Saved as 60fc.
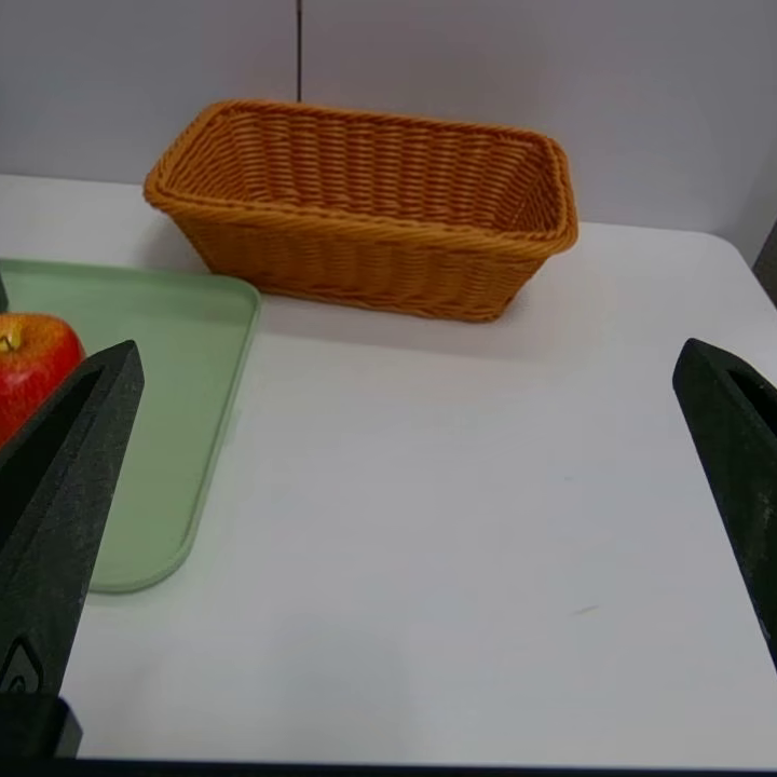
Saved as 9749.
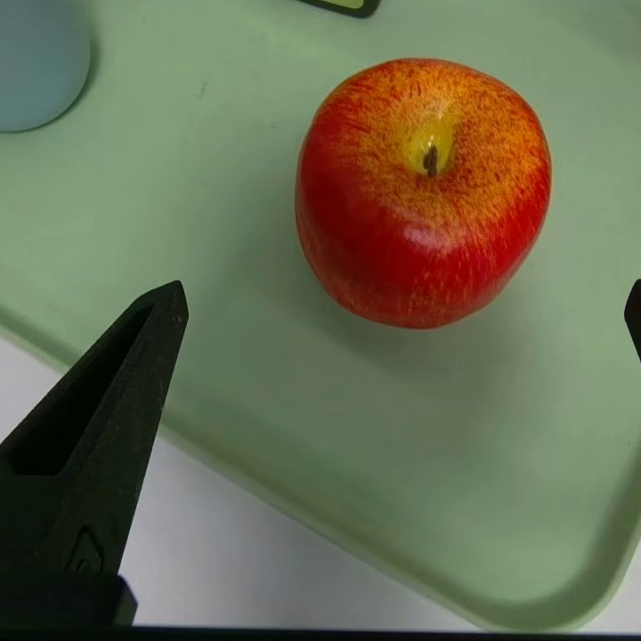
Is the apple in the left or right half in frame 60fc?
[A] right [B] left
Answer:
[B] left
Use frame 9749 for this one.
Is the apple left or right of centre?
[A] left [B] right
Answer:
[B] right
